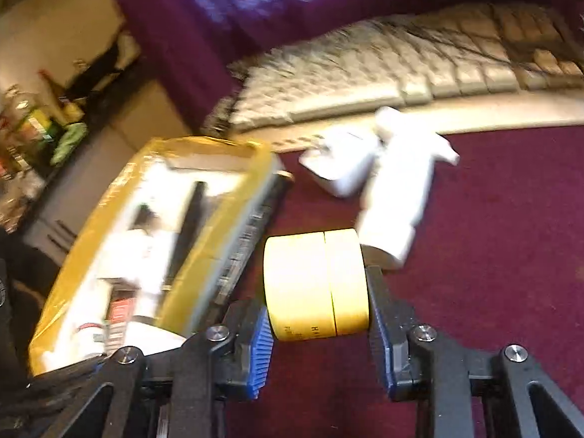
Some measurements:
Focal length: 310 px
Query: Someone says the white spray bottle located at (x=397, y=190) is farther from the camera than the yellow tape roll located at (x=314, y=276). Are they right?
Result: yes
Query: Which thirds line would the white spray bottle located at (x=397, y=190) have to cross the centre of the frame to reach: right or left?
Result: left
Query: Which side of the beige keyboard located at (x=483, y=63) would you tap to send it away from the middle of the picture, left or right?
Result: left
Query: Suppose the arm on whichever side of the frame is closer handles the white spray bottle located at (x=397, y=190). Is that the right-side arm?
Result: yes
